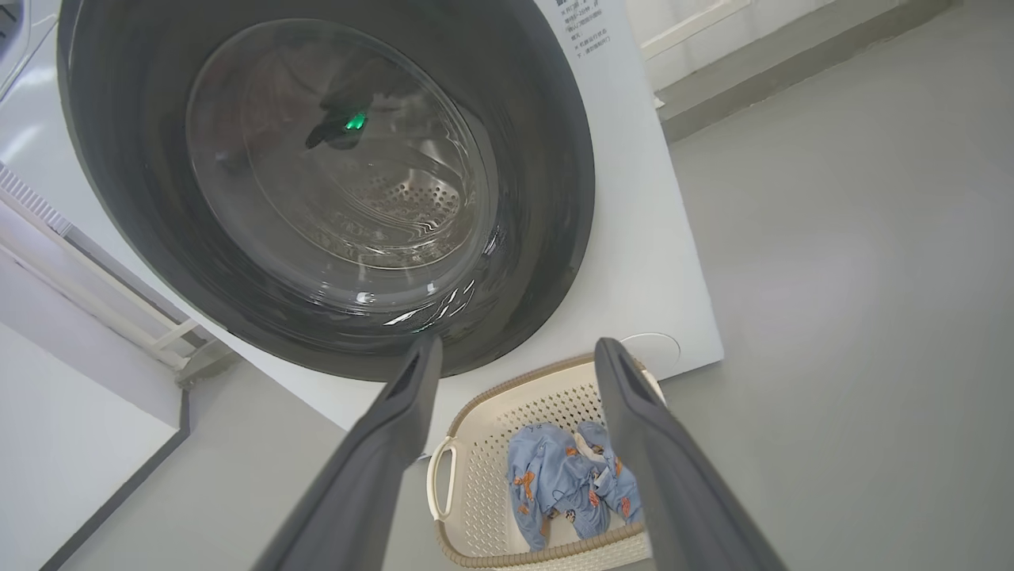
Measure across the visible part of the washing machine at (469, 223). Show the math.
True span: about 63.8 cm
Opposite edges: (74, 223), (688, 223)
Apparent span = 688 - 74 = 614 px
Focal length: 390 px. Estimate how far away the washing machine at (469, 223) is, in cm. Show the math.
Distance from the camera = focal length * true span / apparent span = 390 * 63.8 / 614 = 40.5 cm
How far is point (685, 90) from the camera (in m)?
1.099
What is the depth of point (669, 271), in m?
0.428
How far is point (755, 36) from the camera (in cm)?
109.3
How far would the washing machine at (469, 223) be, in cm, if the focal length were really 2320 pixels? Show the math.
Distance from the camera = focal length * true span / apparent span = 2320 * 63.8 / 614 = 241.1 cm
